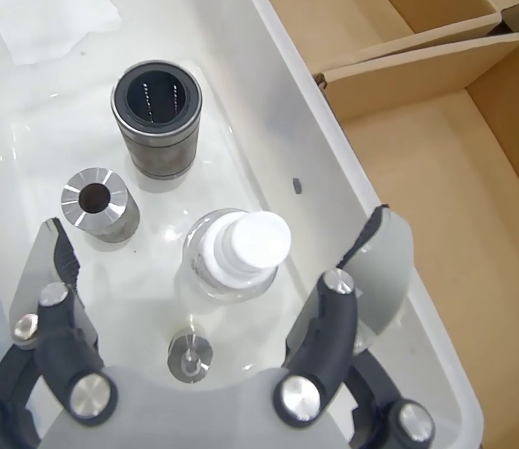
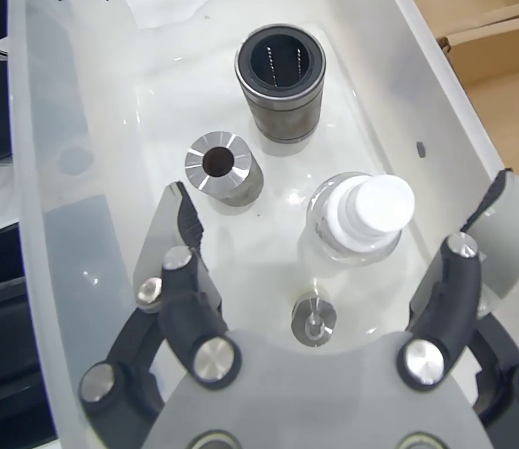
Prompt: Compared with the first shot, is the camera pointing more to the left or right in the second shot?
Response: left

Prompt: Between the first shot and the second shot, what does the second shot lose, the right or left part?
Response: right

